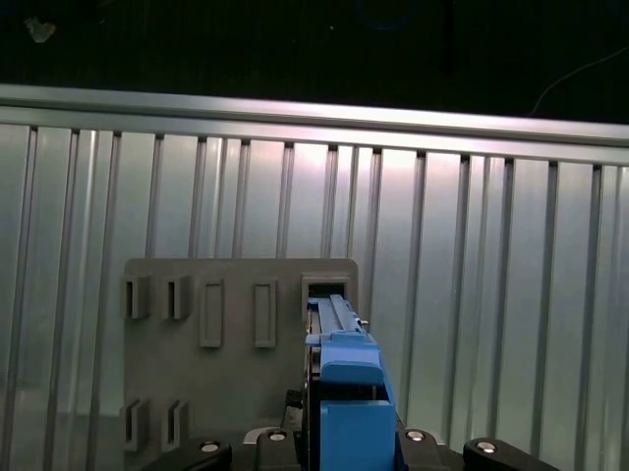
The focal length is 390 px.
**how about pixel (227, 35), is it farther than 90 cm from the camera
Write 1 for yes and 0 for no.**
1

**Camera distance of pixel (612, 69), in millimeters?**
Looks like 1162 mm.

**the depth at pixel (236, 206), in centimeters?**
Close to 35.0 cm.

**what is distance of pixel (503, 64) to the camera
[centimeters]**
Roughly 116.3 cm.

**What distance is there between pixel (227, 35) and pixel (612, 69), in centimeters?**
I get 117.7 cm.

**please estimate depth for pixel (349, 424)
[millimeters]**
Depth: 106 mm.

